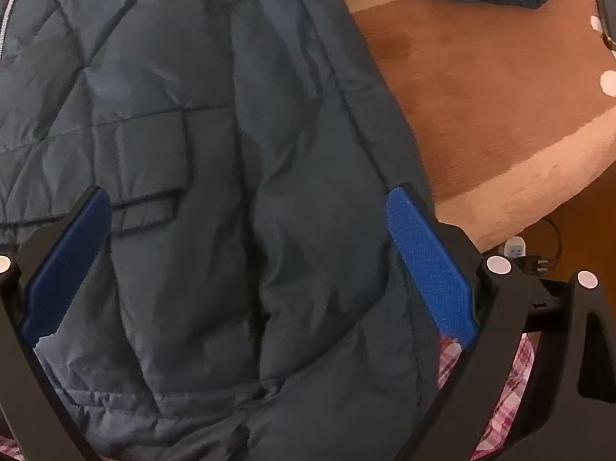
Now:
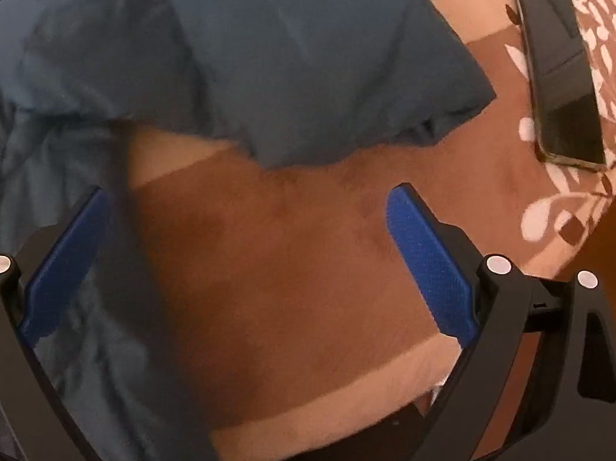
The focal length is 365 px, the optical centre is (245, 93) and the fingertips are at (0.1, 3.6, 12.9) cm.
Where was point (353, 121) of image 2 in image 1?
out of view
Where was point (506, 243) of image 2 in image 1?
[593, 92]
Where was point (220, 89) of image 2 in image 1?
out of view
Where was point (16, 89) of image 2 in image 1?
out of view
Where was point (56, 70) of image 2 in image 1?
out of view
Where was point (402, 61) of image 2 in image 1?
out of view
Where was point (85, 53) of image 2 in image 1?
out of view
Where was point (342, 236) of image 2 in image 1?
[488, 62]
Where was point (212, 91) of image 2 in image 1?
out of view
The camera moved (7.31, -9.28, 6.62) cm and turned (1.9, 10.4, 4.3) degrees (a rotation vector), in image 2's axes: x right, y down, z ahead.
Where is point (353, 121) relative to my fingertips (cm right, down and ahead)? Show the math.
Same point in image 1: out of view, so can't triangulate
Depth by eye ≈ 13.9 cm
Right of the camera = (x − centre x) × depth ÷ focal length = (353 − 245) × 13.9 ÷ 365 = 4.1 cm
Down from the camera = (y − centre y) × depth ÷ focal length = (121 − 93) × 13.9 ÷ 365 = 1.1 cm
Offset = (right, down, depth) − fingertips = (4.1, 1.1, 13.9) − (0.1, 3.6, 12.9) = (4.0, -2.5, 1.0) cm
Would closing now pinch that exact spot? no
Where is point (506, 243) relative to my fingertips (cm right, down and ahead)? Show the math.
Same point in image 1: (593, 92)
Lens distortion: too large to triangulate
Depth by eye ≈ 14.5 cm
Right of the camera ≈ 13.9 cm
Down from the camera ≈ 8.0 cm
Offset = (right, down, depth) − fingertips = (13.9, 8.0, 14.5) − (0.1, 3.6, 12.9) = (13.8, 4.4, 1.6) cm
Would closing now pinch that exact spot? no
